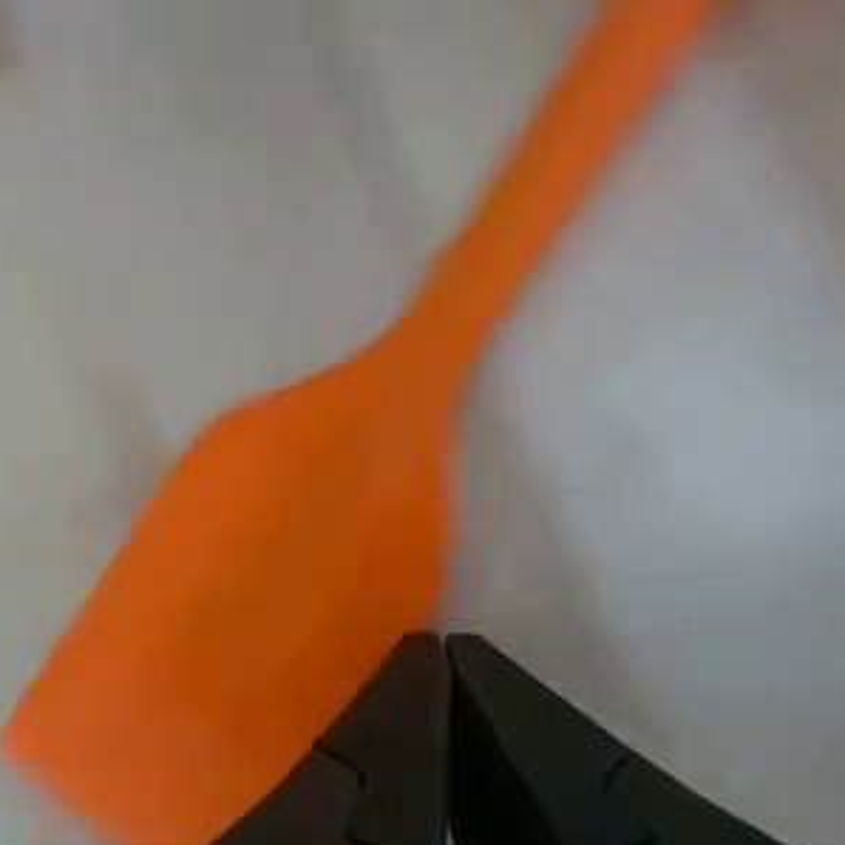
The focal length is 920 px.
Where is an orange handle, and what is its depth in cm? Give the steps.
Pixel: (630, 52)
Opposite edges: (515, 149), (586, 195)
Size in the image = sqrt((586 - 515)**2 + (195 - 149)**2) = 85 px
Real size ~ 1.1 cm
Distance = focal length * real size / size in the image = 920 * 1.1 / 85 = 11.9 cm
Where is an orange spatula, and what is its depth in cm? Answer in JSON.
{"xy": [273, 577], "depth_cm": 11.5}
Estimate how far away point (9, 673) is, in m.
0.12
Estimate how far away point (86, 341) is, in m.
0.12
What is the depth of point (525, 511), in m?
0.11
